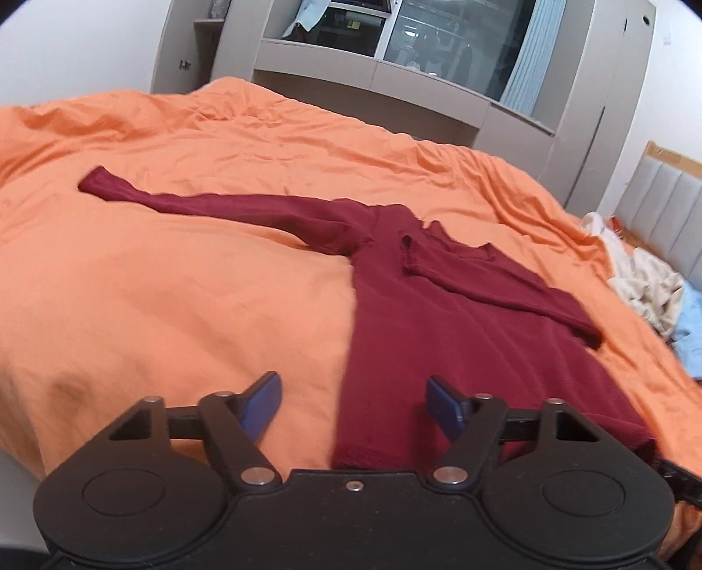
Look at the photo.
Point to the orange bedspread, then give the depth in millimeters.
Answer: (175,307), 155 mm
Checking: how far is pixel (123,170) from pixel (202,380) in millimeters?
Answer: 481 mm.
